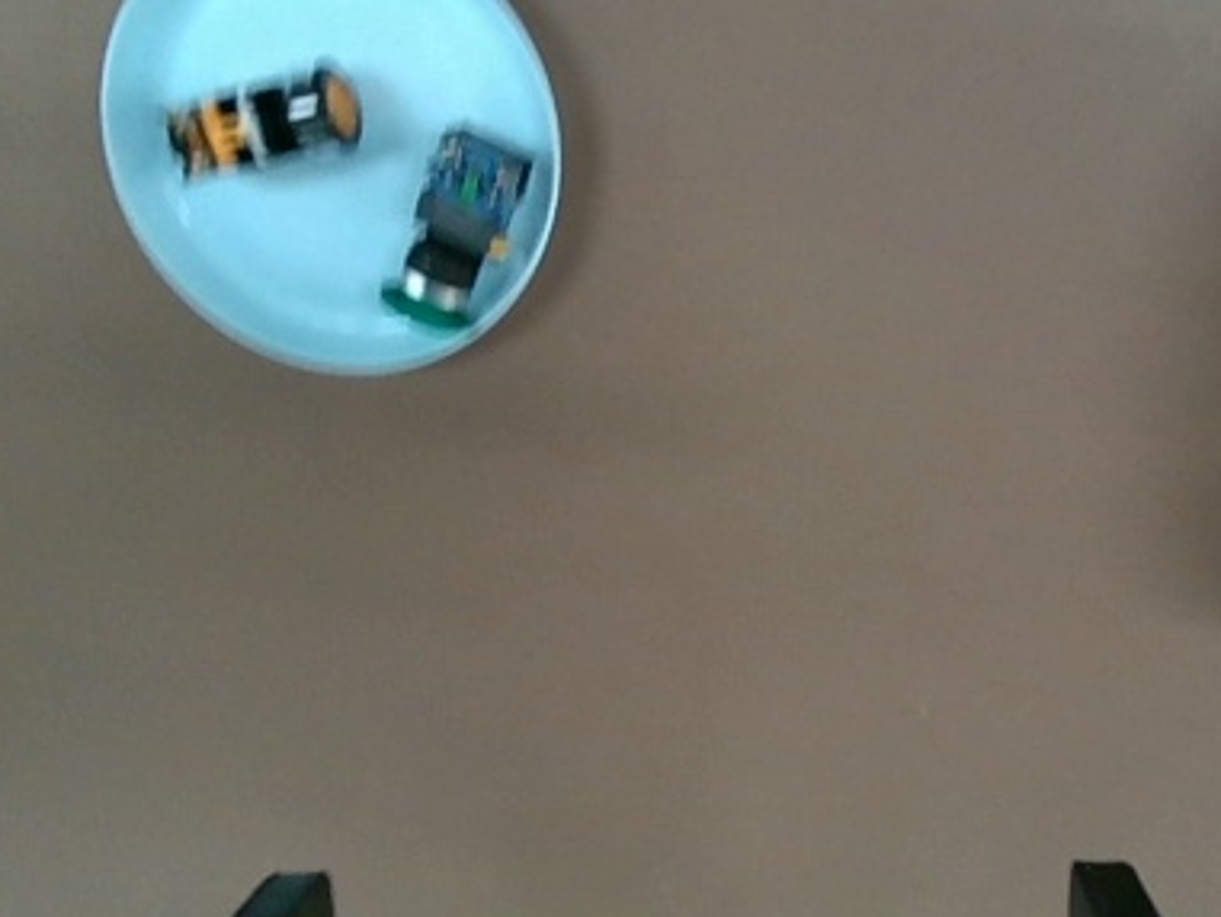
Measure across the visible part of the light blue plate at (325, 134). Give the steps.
True size: about 18.3 cm
Opposite edges: (104, 134), (556, 134)
Size in the image = 556 - 104 = 452 px
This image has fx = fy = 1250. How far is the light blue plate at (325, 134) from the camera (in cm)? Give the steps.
Distance from the camera = focal length * true size / size in the image = 1250 * 18.3 / 452 = 50.6 cm
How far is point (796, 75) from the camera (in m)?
0.493
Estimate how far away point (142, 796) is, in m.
0.627
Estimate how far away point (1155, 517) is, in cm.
54.8
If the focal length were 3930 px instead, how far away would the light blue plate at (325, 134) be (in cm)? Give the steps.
Distance from the camera = focal length * true size / size in the image = 3930 * 18.3 / 452 = 159.1 cm
